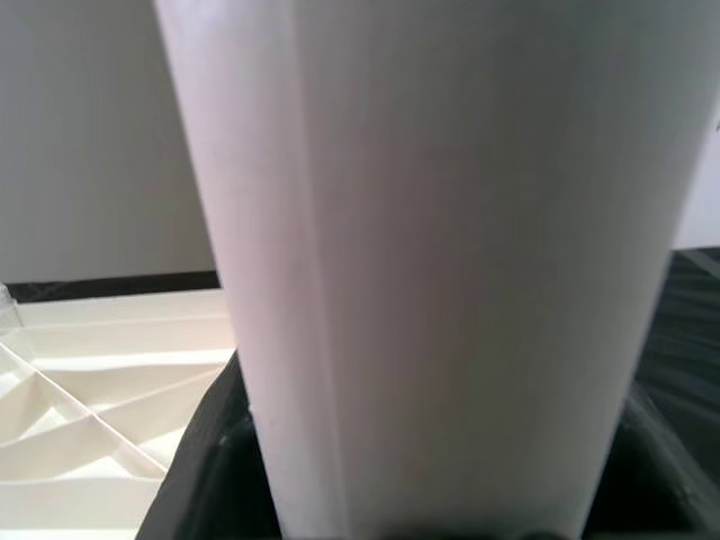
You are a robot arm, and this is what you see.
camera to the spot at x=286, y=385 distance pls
It's roughly 5.5 centimeters from the lens.
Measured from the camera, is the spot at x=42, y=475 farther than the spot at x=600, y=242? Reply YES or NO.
YES
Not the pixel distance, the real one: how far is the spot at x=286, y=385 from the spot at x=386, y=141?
Looks like 3.2 centimeters.
